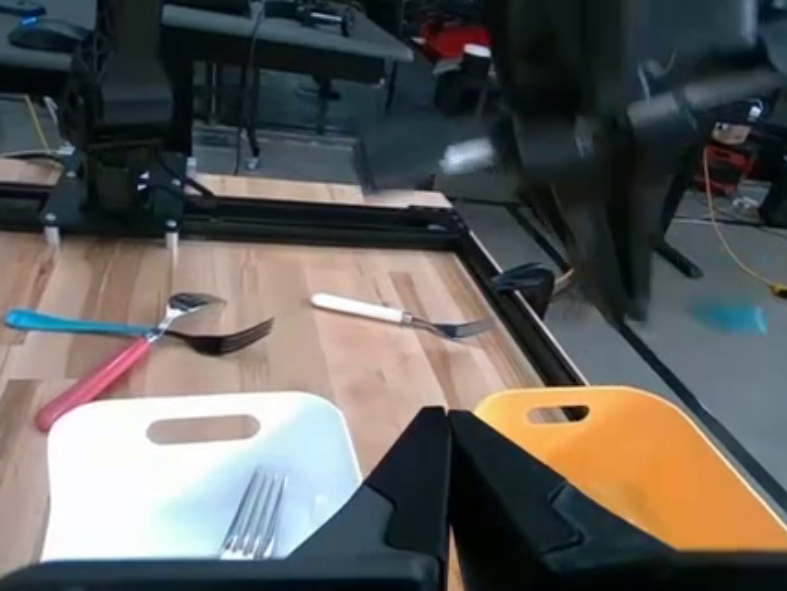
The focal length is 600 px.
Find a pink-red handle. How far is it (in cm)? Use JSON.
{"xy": [101, 377], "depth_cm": 41.2}
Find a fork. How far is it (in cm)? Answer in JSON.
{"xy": [351, 307], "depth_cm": 54.8}
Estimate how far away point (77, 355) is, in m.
0.44
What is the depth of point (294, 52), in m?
0.94
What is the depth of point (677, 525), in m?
0.36
